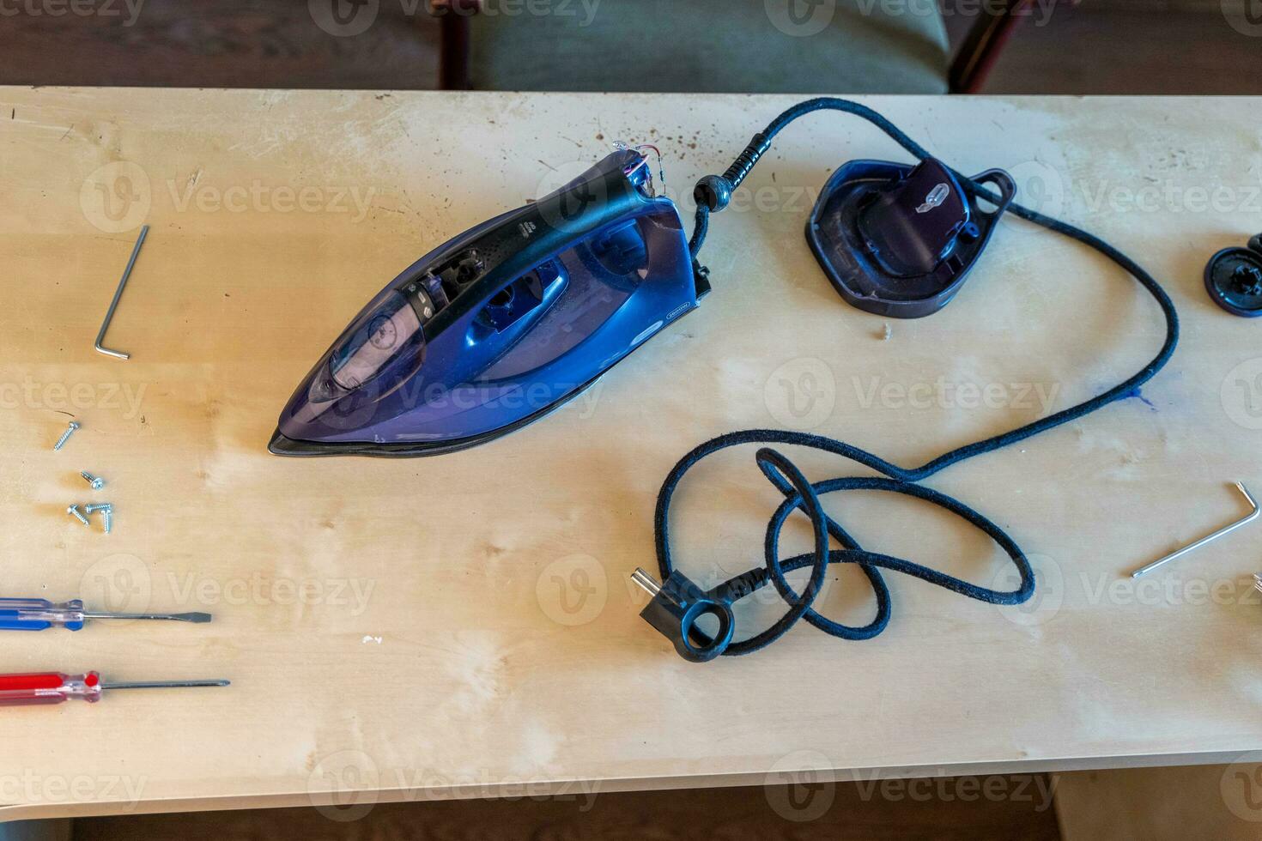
Taking its longest dimension, the black power plug seen at (685,615) measures about 0.072 m.
The physical width of the black power plug seen at (685,615) comes out to 0.036 m.
At full length, the screwdriver shaft seen at (161,685) measures close to 0.076 m.
The image puts the blue electric iron seen at (502,322) at a depth of 0.686 m.
